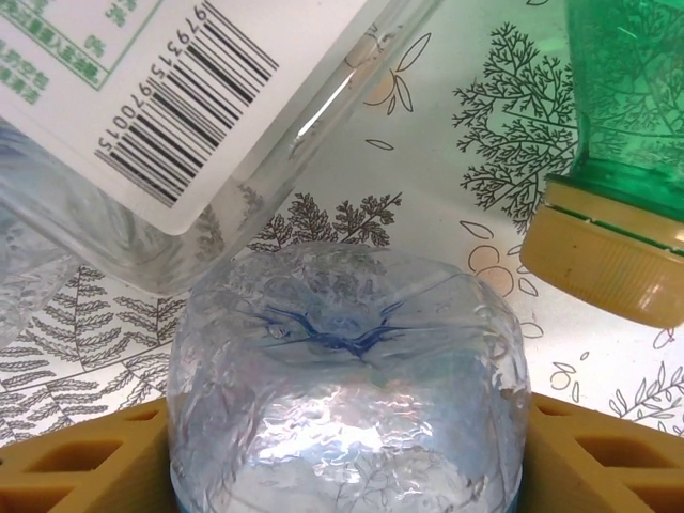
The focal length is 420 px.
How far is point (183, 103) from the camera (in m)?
0.061
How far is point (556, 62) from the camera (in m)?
0.096
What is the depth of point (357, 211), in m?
0.106
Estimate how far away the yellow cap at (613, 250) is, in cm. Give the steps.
Actual size ≈ 1.7 cm
Edges: (596, 305), (628, 205)
Size in pixels = sqrt((628 - 596)^2 + (305 - 205)^2) = 105 px
Depth = focal length * actual size / size in pixels = 420 * 1.7 / 105 = 6.8 cm
